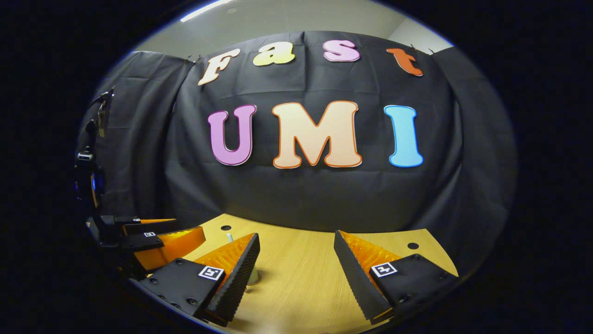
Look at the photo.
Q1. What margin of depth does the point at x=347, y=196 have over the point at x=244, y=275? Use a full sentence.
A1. How much farther the point at x=347, y=196 is than the point at x=244, y=275 from the camera: 513 mm.

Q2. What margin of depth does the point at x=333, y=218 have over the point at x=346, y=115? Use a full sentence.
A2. How much farther the point at x=333, y=218 is than the point at x=346, y=115 from the camera: 102 mm.

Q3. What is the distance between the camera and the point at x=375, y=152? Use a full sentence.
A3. Looking through the camera, the point at x=375, y=152 is about 535 mm away.

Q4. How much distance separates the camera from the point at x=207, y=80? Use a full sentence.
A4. The distance from the camera to the point at x=207, y=80 is 595 mm.

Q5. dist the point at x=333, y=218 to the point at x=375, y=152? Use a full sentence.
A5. The point at x=375, y=152 lies at a distance from the point at x=333, y=218 of about 369 mm.

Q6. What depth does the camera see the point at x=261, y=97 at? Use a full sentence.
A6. The point at x=261, y=97 appears at a camera distance of 588 mm.

